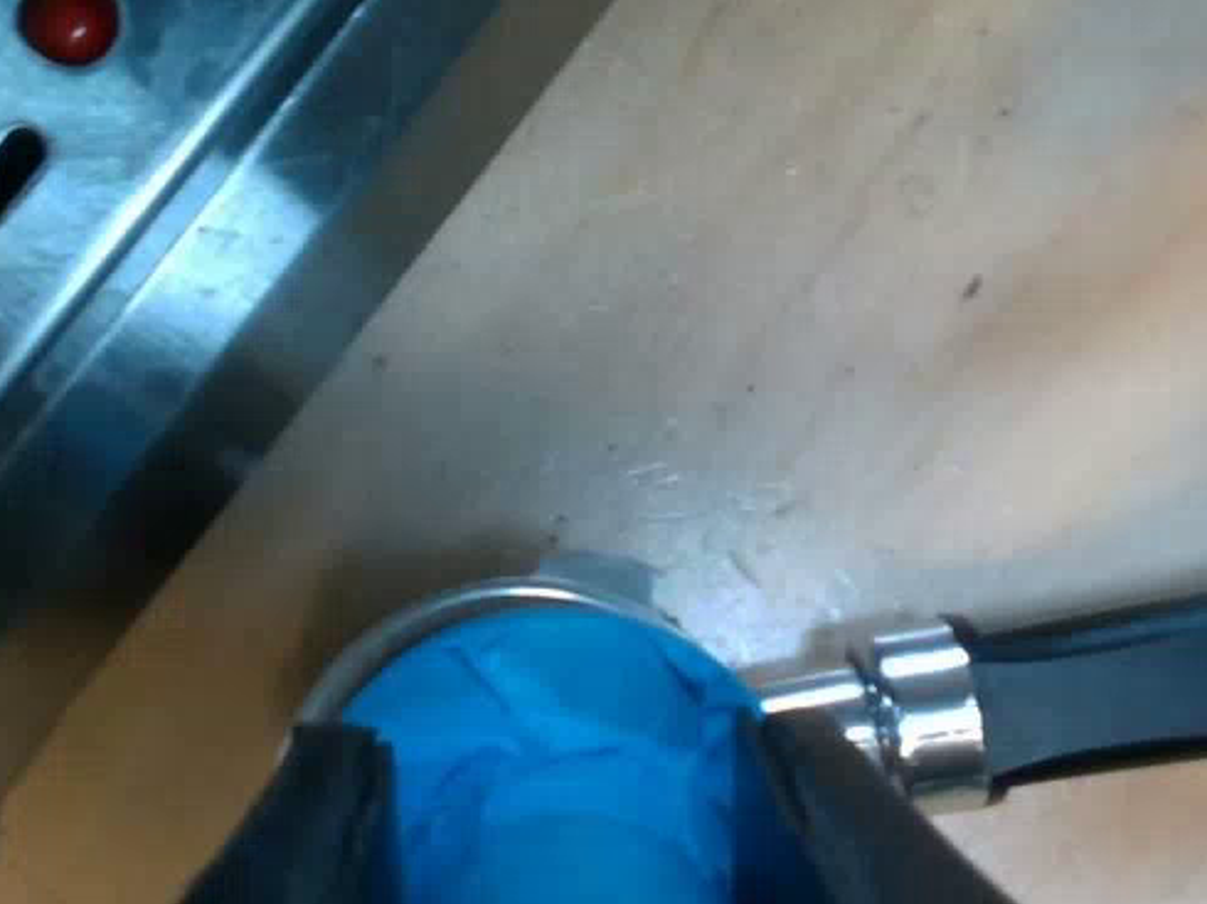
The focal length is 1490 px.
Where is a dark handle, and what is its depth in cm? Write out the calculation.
Pixel: (1136, 686)
Opposite edges: (1124, 611), (1145, 760)
Apparent span = √((1145 − 1124)² + (760 − 611)²) = 150 px
True span ≈ 1.9 cm
Distance from the camera = focal length × true span / apparent span = 1490 × 1.9 / 150 = 18.9 cm
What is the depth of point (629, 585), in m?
0.217
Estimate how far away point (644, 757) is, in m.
0.123
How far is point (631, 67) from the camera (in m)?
0.224
